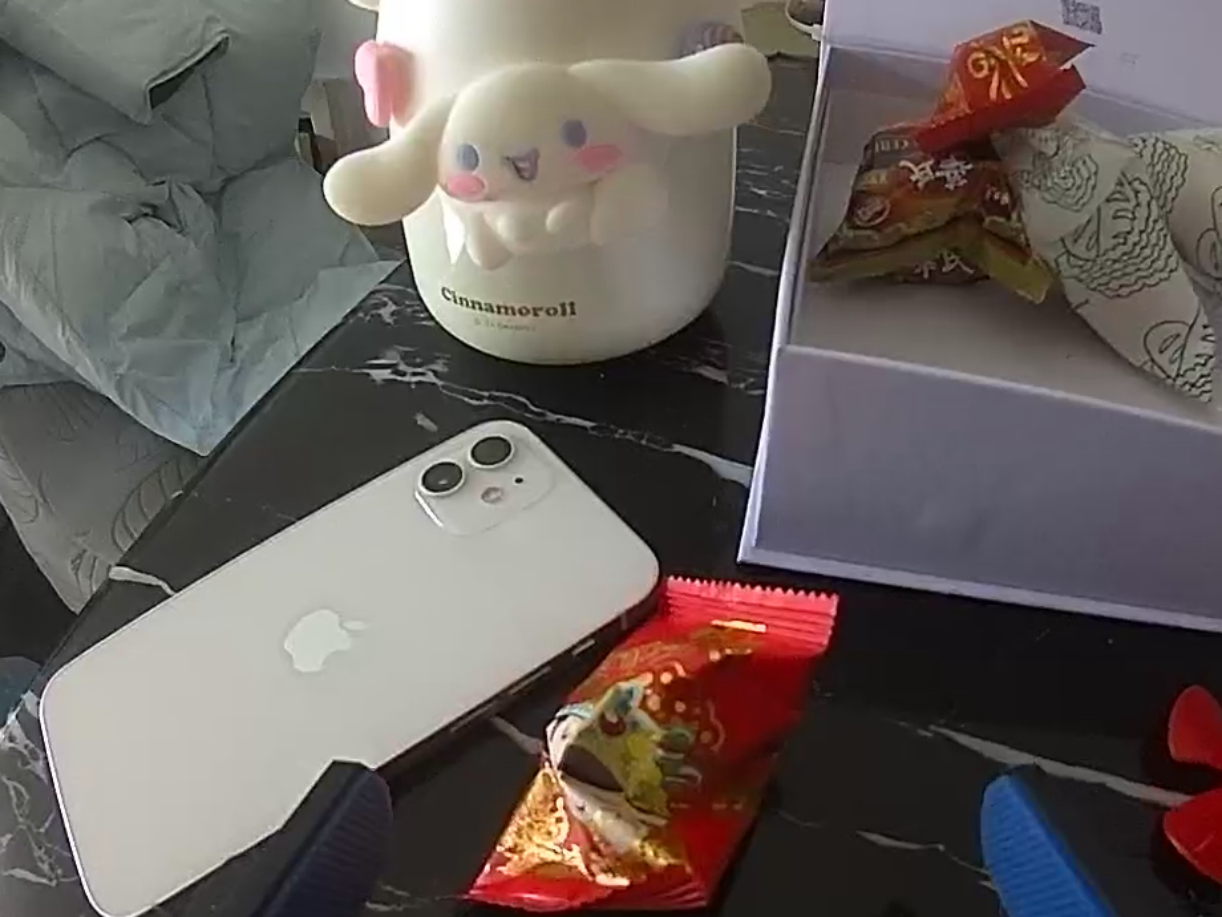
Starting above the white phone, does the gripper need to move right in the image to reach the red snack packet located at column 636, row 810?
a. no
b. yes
b.
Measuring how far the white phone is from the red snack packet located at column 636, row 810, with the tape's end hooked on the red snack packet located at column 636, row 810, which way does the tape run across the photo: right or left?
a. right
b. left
b.
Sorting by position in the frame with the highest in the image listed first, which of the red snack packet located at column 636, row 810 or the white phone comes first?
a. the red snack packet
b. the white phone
b.
